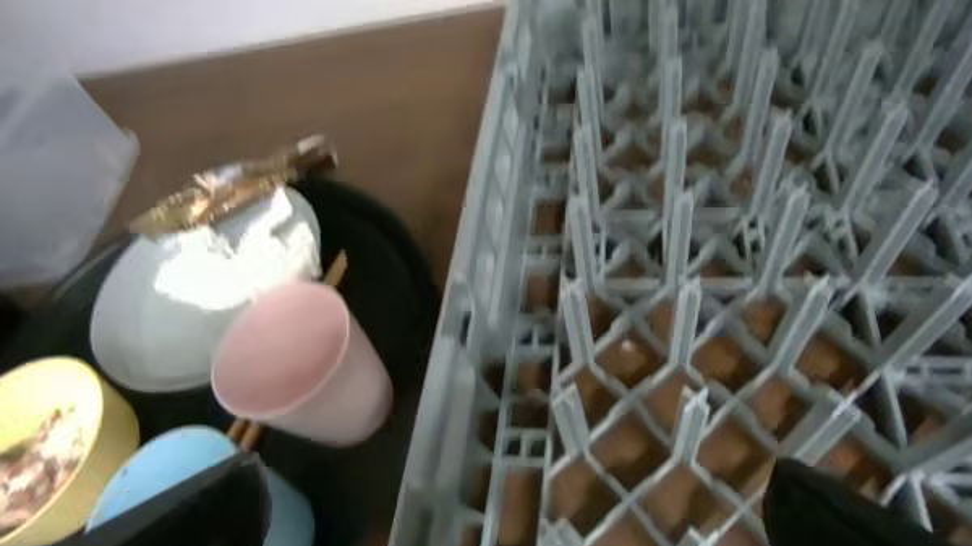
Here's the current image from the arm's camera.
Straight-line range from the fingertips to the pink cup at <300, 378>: 248 millimetres.
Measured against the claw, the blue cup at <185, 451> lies left.
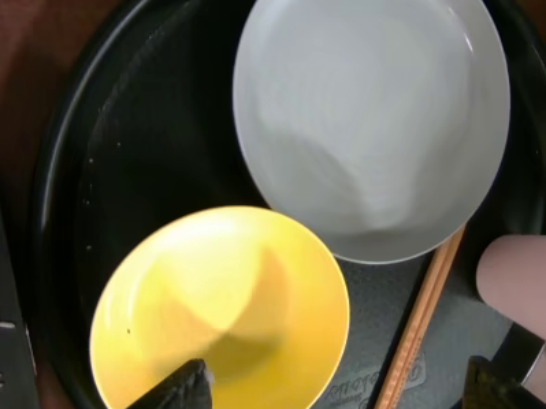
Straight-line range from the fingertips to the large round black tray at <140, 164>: 175 millimetres.
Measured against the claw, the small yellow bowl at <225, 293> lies left.
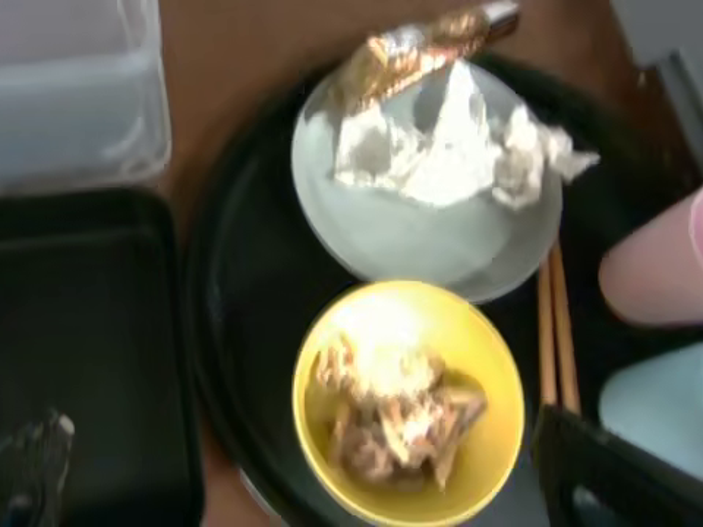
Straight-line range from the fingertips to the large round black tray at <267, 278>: 204 millimetres.
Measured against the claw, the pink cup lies right.
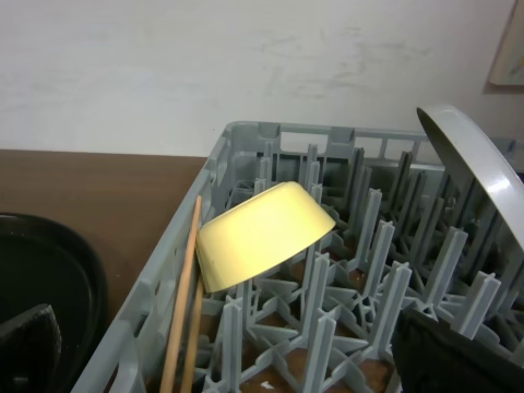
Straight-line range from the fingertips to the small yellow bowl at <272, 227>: 159 millimetres.
